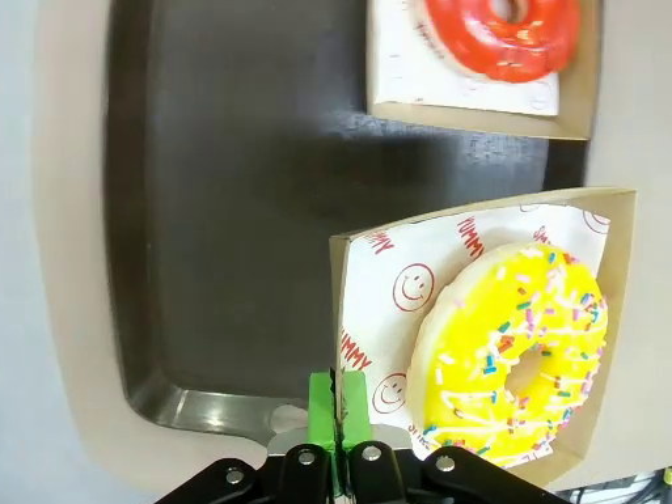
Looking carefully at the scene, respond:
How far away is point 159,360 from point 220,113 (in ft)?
0.582

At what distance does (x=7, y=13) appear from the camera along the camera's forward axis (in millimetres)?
240

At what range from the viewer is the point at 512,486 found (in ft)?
0.284

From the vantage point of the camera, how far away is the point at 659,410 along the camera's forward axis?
1.226ft

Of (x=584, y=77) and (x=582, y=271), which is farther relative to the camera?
(x=584, y=77)

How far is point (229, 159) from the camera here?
27.9 cm

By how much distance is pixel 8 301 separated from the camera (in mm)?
303

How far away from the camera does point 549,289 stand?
0.153m

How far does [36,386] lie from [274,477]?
1.086 ft

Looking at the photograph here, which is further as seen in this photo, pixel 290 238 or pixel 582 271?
pixel 290 238

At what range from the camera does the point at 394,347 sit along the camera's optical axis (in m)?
0.160

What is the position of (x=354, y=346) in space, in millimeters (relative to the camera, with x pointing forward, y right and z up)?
(155, 6, -31)

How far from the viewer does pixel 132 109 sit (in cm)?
26.1

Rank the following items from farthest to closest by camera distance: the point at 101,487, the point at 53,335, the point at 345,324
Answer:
the point at 101,487 → the point at 53,335 → the point at 345,324

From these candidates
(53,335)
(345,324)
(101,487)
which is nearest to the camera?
(345,324)

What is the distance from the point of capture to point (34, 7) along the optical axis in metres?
0.241

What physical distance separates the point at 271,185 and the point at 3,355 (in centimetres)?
26.8

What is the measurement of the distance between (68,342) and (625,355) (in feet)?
1.470

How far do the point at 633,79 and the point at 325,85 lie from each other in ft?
0.727

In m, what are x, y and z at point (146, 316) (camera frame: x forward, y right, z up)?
(0.305, -0.130, -0.044)

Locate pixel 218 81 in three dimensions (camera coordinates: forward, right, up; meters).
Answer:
(0.265, -0.071, 0.101)

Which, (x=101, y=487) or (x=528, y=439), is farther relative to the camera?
(x=101, y=487)

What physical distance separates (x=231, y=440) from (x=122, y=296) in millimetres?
139
